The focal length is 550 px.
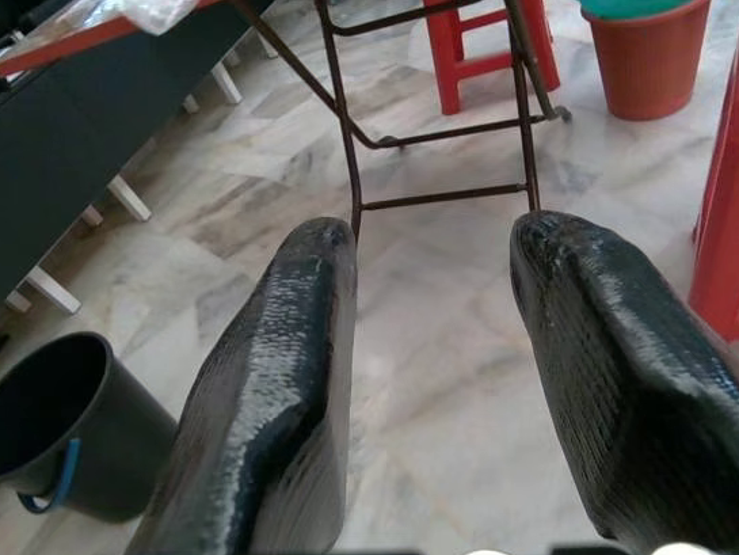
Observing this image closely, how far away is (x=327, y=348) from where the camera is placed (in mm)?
61

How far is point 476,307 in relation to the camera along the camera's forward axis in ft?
3.597

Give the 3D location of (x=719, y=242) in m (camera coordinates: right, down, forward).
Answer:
(0.453, -0.046, 0.695)

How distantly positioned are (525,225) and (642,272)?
1.08 inches

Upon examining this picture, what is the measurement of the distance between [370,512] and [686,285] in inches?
26.56

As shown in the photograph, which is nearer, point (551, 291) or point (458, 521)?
point (551, 291)

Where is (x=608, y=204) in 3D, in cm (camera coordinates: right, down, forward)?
(51.1, -15.6, 116.1)

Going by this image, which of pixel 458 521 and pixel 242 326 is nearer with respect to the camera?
pixel 242 326

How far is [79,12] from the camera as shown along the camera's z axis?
2.433 feet

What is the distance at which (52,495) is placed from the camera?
90.0 cm

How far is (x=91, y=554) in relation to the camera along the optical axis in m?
1.028

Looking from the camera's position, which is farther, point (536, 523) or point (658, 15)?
point (658, 15)

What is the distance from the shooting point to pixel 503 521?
2.640 feet

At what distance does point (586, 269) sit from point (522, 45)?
3.267ft

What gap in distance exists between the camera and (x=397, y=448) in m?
0.946

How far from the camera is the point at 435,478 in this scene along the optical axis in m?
0.887

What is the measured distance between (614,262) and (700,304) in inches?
33.12

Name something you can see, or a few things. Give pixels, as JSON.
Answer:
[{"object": "orange pot", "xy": [647, 46]}]
